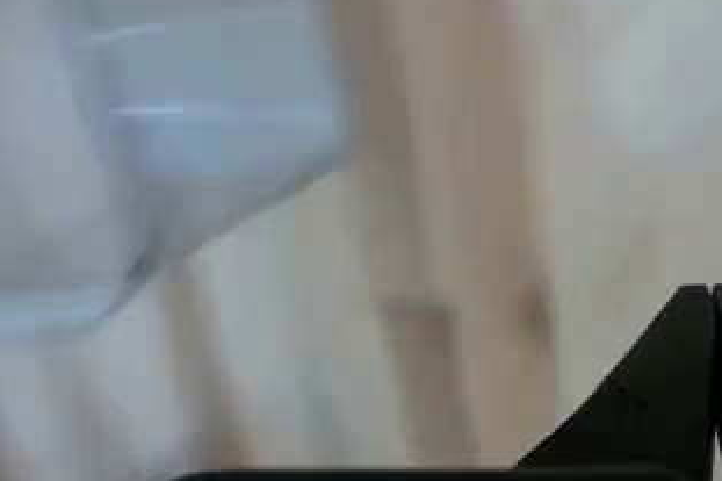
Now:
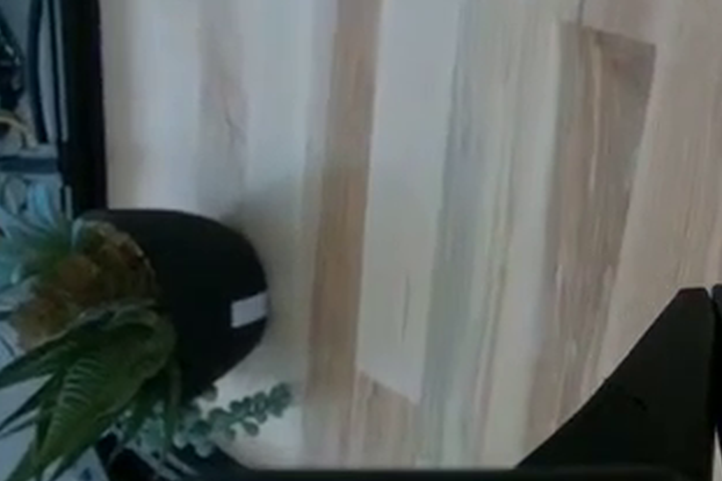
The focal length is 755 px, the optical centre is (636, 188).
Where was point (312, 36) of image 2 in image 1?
[152, 343]
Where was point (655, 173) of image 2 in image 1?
[485, 400]
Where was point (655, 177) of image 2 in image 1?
[487, 404]
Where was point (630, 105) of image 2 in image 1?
[447, 352]
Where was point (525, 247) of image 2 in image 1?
hidden
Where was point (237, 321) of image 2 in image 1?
out of view
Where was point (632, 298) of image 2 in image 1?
out of view
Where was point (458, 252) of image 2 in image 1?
out of view
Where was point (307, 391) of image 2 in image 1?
out of view
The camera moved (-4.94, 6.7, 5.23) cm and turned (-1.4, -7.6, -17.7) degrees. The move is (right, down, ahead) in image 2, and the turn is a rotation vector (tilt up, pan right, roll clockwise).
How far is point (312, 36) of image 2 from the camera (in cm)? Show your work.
Match in image 1: (152, 343)
Lens distortion: small
Without the rotation = (152, 343) rotated by (1.4, 7.6, 17.7) degrees = (264, 186)
Disparity in y = 186 − 36 = 150 px
Pixels from centre = 186 − 188 = -2 px
Depth = (focal length × move down − pixels from centre × move ahead) ÷ disparity = (755 × 6.7 − (-2) × 5.23) ÷ 150 = (5058.5 − (-10.46)) ÷ 150 = 5068.96 ÷ 150 = 33.8 cm
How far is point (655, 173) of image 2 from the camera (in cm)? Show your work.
Match in image 1: (485, 400)
Lens distortion: small
Without the rotation = (485, 400) rotated by (1.4, 7.6, 17.7) degrees = (534, 337)
Disparity in y = 337 − 173 = 164 px
Pixels from centre = 337 − 188 = 149 px
Depth = (focal length × move down − pixels from centre × move ahead) ÷ disparity = (755 × 6.7 − 149 × 5.23) ÷ 164 = (5058.5 − 779.27) ÷ 164 = 4279.23 ÷ 164 = 26.1 cm
